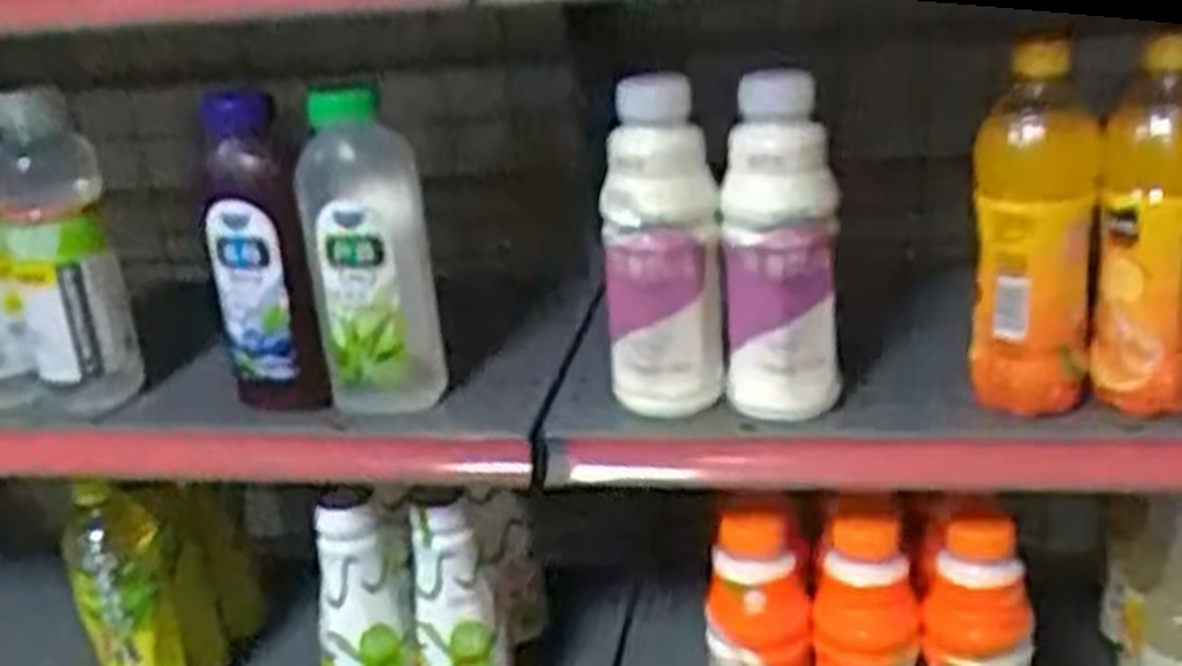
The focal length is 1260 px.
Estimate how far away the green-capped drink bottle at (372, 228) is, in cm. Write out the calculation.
Opposite edges: (340, 85), (395, 413)
Actual span ≈ 21.3 cm
Apparent span = √((395 - 340)² + (413 - 85)²) = 333 px
Depth = focal length · actual span / apparent span = 1260 · 21.3 / 333 = 80.6 cm
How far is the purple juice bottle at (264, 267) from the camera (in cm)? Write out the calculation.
Opposite edges: (227, 86), (282, 410)
Actual span ≈ 20.8 cm
Apparent span = √((282 - 227)² + (410 - 86)²) = 329 px
Depth = focal length · actual span / apparent span = 1260 · 20.8 / 329 = 79.7 cm
